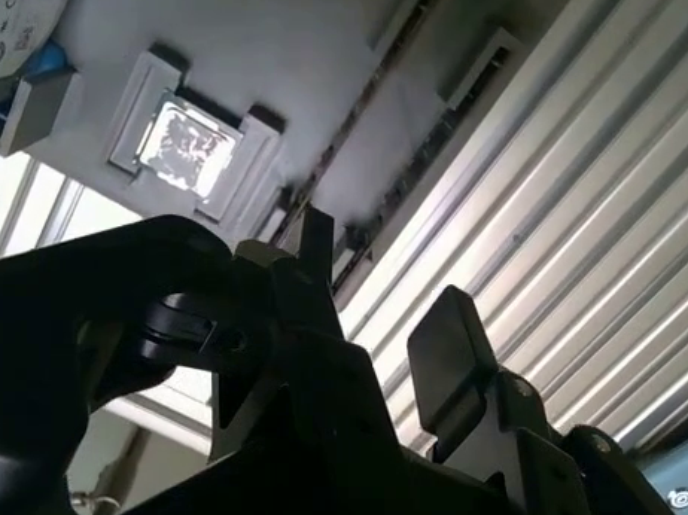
Question: How long would a straight line from the point at (14, 238) to the point at (87, 158) be? In cm, please.
Answer: 6.6 cm

Question: How long would a straight line from the point at (301, 94) to the point at (594, 90) be? In cm, please.
Answer: 13.1 cm

Question: How long would a straight line from the point at (157, 42) to the point at (679, 201) be? In cm, please.
Answer: 25.4 cm

Question: depth check: the point at (157, 42) vs the point at (14, 238), which is farther
Answer: the point at (14, 238)

Question: What distance is the point at (679, 201) from the camera at? In cm, please.
Answer: 28.7 cm

Question: Camera-to-point at (87, 158) range? In cm, please.
Answer: 27.4 cm

Question: Depth-wise, which is further back, the point at (66, 268) or the point at (594, 90)?
Answer: the point at (594, 90)

Question: does the point at (301, 94) exceed 20 cm in distance from the camera
Write 1 for yes and 0 for no.
Answer: 1

